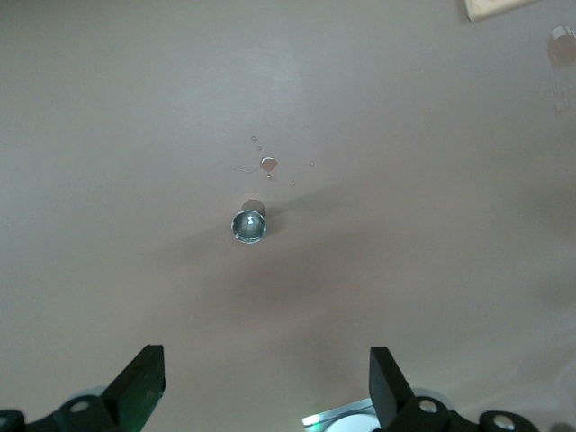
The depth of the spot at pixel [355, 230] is 0.618 m.
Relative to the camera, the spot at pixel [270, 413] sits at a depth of 0.700 m.
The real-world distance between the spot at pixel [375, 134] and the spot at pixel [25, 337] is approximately 0.721 m.
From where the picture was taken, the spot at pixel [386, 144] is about 0.585 m away.
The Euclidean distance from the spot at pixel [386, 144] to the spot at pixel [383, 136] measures 0.014 m.
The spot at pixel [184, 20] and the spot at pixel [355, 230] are 0.434 m apart.
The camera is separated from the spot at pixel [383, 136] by 0.581 m.
